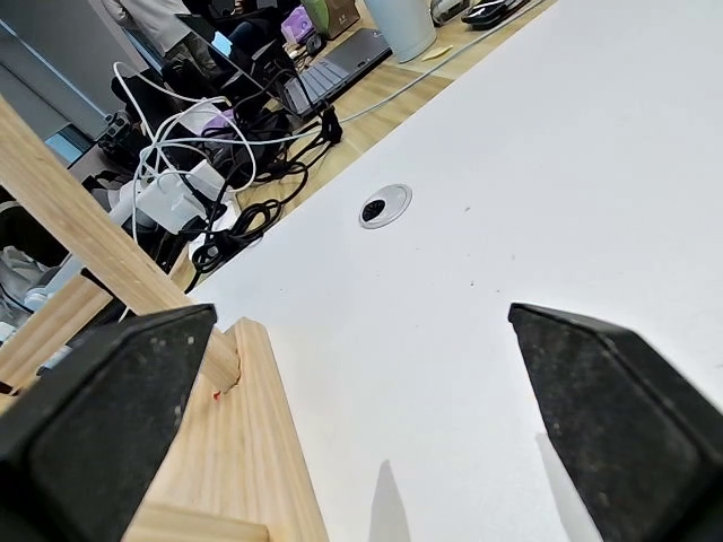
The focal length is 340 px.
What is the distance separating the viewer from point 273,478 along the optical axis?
0.183 metres

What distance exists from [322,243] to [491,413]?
0.235m

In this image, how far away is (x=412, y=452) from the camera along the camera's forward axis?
0.176 m

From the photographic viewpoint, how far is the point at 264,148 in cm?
61.5

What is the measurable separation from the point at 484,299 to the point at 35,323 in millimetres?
269

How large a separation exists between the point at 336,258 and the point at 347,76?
1.613 ft

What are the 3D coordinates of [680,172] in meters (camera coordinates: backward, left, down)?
(-0.189, -0.178, -0.066)

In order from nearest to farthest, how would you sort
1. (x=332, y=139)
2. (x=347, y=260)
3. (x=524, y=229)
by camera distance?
(x=524, y=229), (x=347, y=260), (x=332, y=139)

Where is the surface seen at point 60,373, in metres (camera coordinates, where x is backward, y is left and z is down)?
(-0.057, 0.050, 0.014)

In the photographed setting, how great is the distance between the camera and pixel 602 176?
0.705ft

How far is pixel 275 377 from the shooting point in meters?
0.256

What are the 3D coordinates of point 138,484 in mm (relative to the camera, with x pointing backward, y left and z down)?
(-66, 43, 37)

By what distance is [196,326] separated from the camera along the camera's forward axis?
3.45 inches

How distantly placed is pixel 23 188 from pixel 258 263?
0.258 meters

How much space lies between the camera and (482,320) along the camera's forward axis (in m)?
0.200

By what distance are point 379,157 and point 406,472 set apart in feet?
1.079

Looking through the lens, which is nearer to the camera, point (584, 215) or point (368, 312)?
point (584, 215)

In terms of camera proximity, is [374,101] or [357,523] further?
[374,101]

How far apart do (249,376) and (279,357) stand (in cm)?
3.8

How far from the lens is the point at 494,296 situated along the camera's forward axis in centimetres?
20.5

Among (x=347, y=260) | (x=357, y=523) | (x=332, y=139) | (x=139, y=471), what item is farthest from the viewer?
(x=332, y=139)

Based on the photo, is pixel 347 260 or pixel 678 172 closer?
pixel 678 172

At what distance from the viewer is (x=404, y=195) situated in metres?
0.318
